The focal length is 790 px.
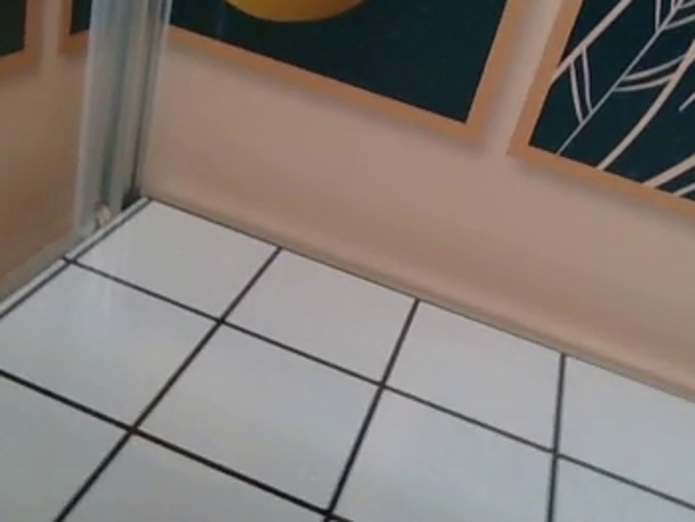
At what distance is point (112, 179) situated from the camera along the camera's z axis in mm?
551

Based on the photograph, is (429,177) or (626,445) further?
(429,177)

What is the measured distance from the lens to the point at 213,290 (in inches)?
18.89

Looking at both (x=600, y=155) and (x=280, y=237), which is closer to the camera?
(x=600, y=155)

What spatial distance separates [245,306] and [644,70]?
0.28 meters

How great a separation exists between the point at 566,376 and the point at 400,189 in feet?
0.53

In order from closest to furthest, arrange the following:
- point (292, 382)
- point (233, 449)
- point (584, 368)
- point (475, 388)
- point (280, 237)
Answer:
point (233, 449)
point (292, 382)
point (475, 388)
point (584, 368)
point (280, 237)

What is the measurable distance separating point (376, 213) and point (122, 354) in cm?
21.0

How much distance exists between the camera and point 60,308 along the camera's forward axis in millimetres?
433

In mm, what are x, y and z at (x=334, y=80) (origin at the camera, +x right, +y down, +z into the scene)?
(-9, -120, 515)

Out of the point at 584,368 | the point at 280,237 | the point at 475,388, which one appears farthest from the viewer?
the point at 280,237

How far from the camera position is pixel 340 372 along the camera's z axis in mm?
445

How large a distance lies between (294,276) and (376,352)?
0.08 meters

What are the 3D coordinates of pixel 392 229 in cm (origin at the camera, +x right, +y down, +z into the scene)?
(3.1, -2.3, 55.1)

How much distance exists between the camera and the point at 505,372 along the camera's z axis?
1.585 ft

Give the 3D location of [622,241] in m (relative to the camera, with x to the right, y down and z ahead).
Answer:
(0.177, -0.013, 0.509)

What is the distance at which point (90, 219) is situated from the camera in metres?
0.55

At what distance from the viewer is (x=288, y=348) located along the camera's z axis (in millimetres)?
451

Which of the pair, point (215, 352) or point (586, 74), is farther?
point (586, 74)

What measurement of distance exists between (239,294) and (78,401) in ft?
0.43

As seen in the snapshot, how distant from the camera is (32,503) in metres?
0.33

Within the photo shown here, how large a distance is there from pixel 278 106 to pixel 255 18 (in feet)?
0.20

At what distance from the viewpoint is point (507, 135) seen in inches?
19.69
